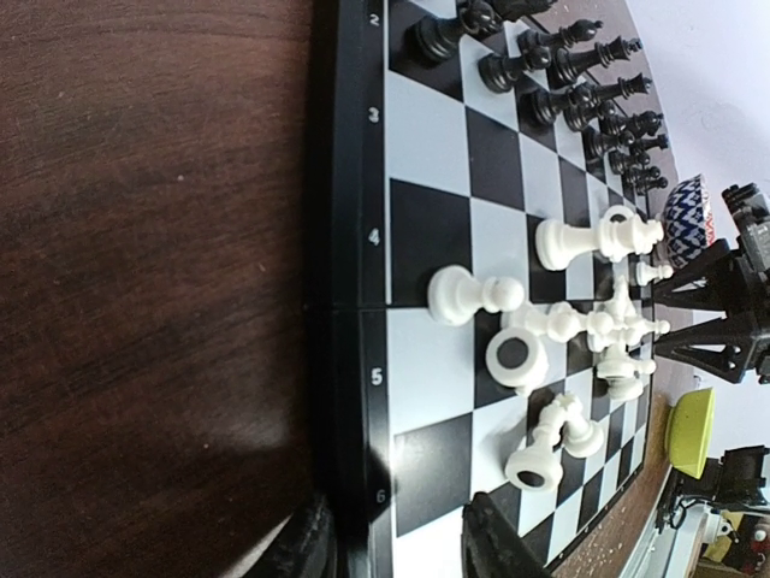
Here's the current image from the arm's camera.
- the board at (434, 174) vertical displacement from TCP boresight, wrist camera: up by 3 inches
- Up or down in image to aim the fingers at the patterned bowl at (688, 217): up
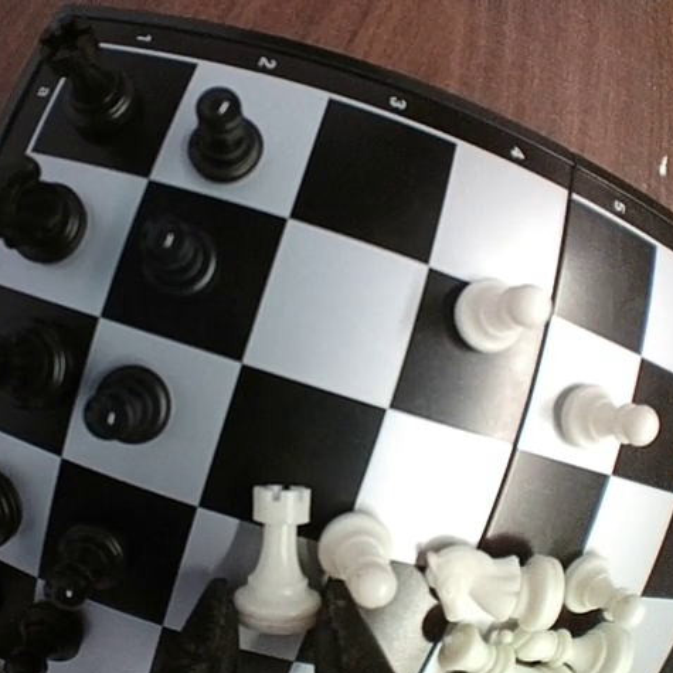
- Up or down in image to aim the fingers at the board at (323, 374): up
